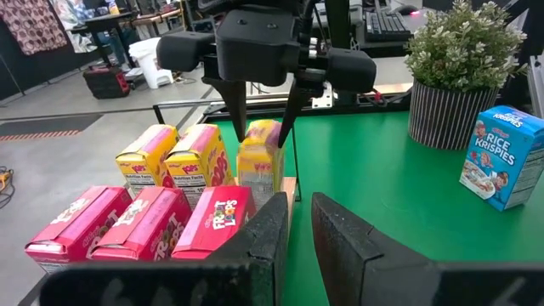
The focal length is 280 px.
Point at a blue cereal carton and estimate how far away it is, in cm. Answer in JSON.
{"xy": [503, 166], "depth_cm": 35.1}
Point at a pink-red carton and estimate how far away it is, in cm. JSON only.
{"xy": [225, 206], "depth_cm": 21.2}
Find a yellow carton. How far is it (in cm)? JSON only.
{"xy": [197, 161], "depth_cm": 28.4}
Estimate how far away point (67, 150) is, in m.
2.73
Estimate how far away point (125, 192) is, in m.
0.26
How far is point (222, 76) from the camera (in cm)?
19.0
